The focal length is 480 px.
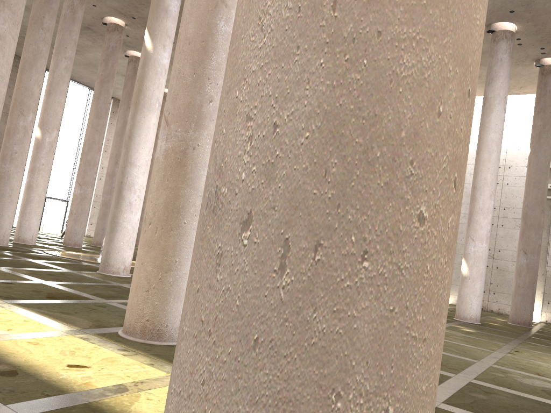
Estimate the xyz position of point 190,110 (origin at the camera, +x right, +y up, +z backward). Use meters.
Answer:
(-1.08, 1.22, -6.07)

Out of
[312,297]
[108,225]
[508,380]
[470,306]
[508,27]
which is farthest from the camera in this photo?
[508,27]

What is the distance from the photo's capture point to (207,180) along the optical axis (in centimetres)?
141

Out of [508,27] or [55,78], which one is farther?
[55,78]

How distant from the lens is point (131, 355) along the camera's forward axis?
512cm

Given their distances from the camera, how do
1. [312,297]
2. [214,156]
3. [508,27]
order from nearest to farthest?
[312,297] < [214,156] < [508,27]

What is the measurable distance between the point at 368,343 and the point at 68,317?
633 centimetres

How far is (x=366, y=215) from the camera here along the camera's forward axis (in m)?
1.14

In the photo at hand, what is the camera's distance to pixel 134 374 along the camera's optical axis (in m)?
4.49

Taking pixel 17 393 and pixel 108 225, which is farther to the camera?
pixel 108 225

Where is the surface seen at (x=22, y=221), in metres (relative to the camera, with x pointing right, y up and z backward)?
(-9.71, -0.59, -18.30)

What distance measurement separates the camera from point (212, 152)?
56.0 inches

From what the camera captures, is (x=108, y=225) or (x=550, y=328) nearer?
(x=108, y=225)

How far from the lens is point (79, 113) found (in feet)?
110

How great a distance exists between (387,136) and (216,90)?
17.5 ft

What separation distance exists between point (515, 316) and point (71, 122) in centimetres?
2942

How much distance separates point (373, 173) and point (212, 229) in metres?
0.46

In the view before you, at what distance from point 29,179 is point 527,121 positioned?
23.0 meters

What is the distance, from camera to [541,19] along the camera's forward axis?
1619cm

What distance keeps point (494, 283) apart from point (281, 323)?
2505cm

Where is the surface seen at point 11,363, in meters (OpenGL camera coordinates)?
(-2.34, -1.39, -4.22)

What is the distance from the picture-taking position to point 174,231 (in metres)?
5.95

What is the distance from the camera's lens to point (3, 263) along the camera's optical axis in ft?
36.7
